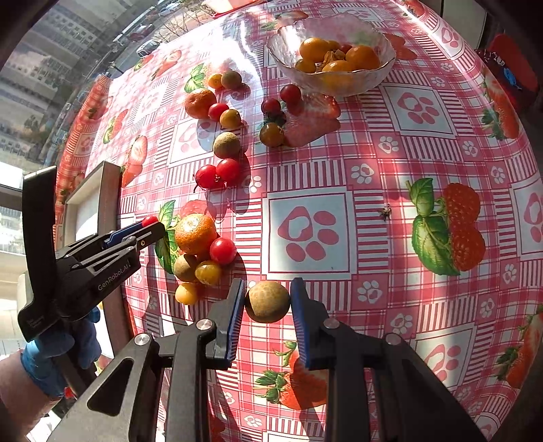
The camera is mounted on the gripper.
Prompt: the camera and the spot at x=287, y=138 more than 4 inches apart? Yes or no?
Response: yes

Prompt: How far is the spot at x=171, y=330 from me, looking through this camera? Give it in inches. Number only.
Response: 7.7

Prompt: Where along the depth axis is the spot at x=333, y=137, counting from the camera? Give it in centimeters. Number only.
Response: 16.6

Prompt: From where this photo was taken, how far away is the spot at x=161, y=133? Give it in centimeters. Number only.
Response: 24.5

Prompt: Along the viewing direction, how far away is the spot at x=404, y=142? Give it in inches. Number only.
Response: 5.6

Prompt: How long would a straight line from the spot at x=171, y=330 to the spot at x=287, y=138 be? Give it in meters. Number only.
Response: 0.232

